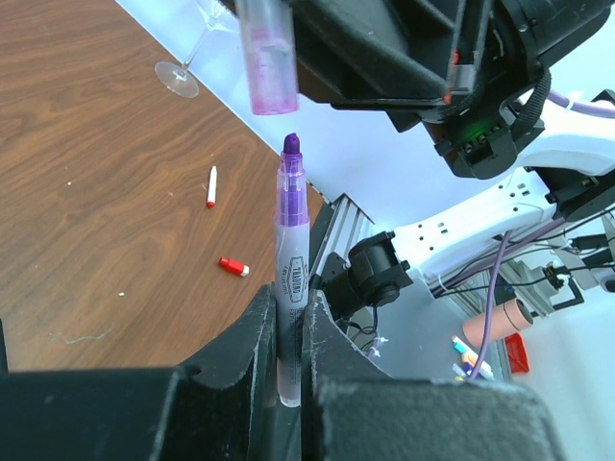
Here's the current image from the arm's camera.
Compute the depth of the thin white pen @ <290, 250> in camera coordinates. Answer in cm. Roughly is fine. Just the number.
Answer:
11
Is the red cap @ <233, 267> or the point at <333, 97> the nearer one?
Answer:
point at <333, 97>
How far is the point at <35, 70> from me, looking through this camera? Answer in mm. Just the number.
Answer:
458
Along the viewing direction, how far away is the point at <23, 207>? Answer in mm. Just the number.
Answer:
361
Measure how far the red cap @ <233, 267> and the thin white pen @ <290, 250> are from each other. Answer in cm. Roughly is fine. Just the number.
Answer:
39
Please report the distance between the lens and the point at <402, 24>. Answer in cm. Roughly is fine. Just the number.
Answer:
13
